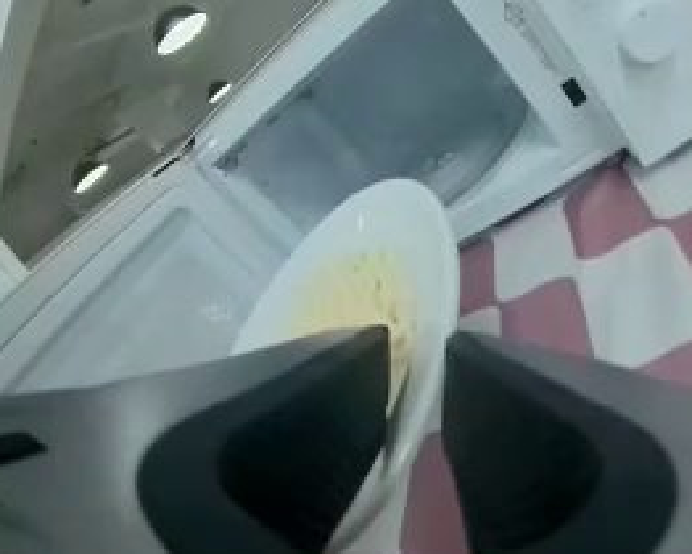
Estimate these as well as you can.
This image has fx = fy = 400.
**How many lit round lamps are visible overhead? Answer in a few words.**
Three lamps

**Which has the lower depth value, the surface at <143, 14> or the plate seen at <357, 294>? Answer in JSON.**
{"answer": "plate seen at <357, 294>"}

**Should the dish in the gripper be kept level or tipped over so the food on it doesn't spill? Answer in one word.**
Level

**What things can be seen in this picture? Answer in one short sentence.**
A gripper holding a white plate of yellowish food, an open white microwave, a red and white checkered surface and some ceiling lights.

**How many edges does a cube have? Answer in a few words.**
Twelve edges

